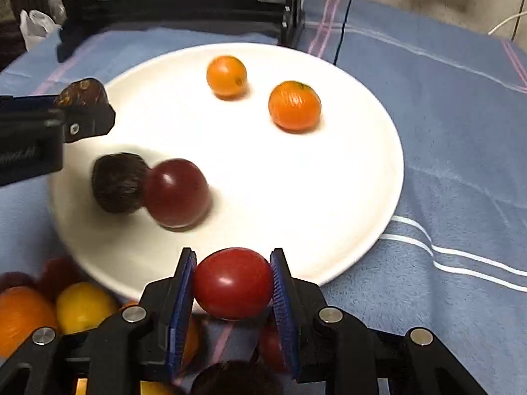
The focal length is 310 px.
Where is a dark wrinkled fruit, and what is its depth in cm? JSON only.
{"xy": [120, 182], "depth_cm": 19.2}
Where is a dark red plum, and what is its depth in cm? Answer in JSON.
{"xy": [177, 193], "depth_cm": 17.1}
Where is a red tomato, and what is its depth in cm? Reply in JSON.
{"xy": [233, 282], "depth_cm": 10.4}
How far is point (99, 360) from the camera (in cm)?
5.6
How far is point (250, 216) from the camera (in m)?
0.20
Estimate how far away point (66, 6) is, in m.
0.38
